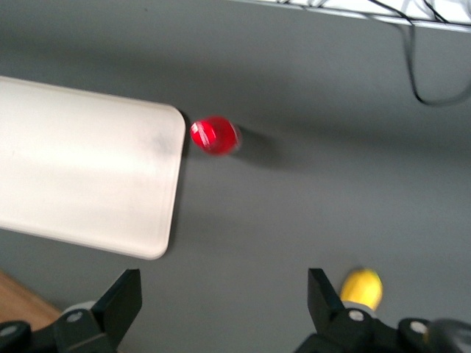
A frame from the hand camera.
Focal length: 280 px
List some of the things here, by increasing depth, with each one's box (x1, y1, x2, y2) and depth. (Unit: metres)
- red bottle: [191, 116, 241, 156], 0.308 m
- yellow plastic object: [340, 268, 383, 310], 0.450 m
- white rectangular tray: [0, 76, 185, 260], 0.490 m

